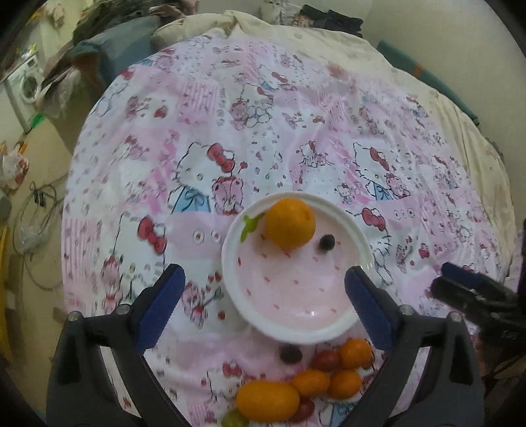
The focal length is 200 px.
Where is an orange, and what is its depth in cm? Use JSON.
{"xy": [291, 221], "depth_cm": 23.2}
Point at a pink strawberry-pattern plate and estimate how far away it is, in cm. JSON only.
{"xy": [291, 295], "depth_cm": 23.1}
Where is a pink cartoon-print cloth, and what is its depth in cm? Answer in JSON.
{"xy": [216, 123], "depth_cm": 34.5}
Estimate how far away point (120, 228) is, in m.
0.200
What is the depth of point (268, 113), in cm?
36.4
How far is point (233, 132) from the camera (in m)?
0.339
